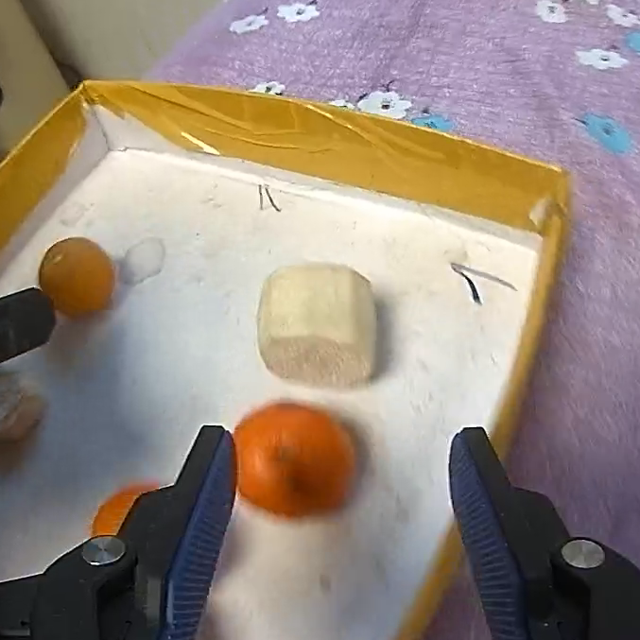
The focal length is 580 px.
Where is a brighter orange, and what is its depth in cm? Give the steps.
Pixel: (294, 459)
Endpoints: (292, 403), (301, 518)
Size in pixels = √((301 − 292)² + (518 − 403)²) = 115 px
Real size ≈ 3.2 cm
Depth = focal length × real size ÷ size in pixels = 580 × 3.2 ÷ 115 = 16.1 cm
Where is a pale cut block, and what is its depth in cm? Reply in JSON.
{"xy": [318, 327], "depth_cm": 16.7}
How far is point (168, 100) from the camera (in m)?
0.240
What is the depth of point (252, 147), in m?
0.238
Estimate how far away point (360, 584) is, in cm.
15.1
